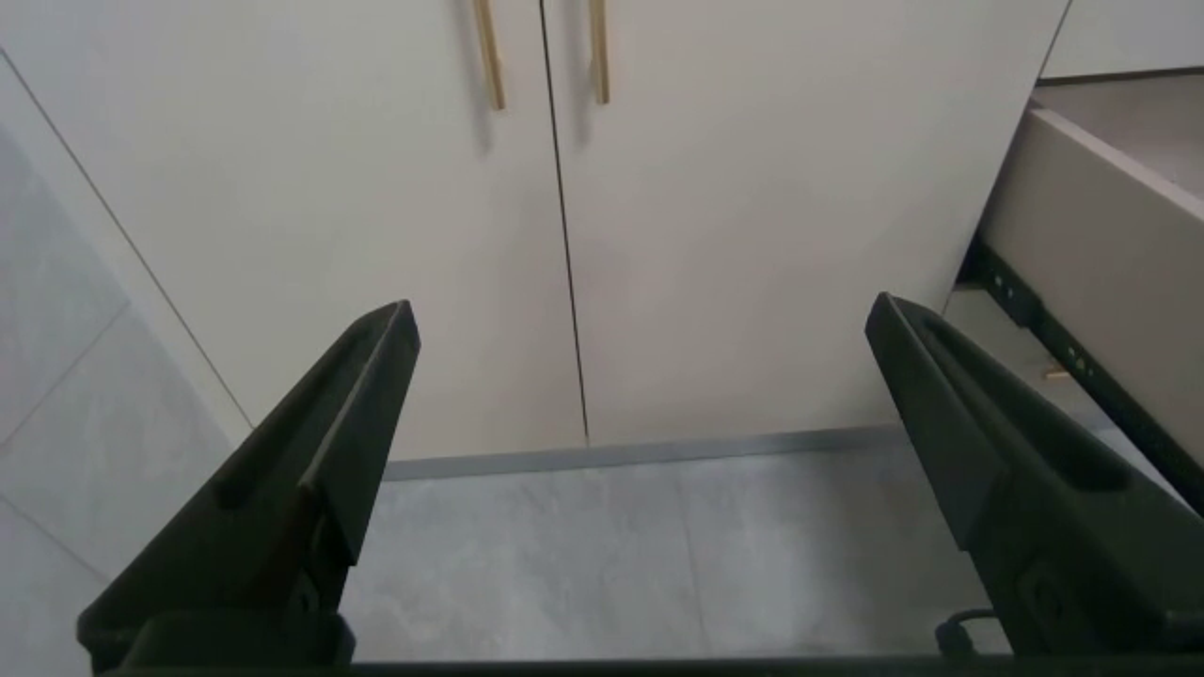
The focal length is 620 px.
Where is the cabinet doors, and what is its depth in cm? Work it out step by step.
Location: (755, 188)
Opposite edges: (567, 221), (975, 221)
Size in pixels = 975 − 567 = 408 px
Actual size ≈ 40.0 cm
Distance from the camera = focal length × actual size ÷ size in pixels = 620 × 40.0 ÷ 408 = 60.8 cm
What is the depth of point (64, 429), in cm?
52.3
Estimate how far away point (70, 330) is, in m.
0.530
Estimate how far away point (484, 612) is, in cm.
75.0
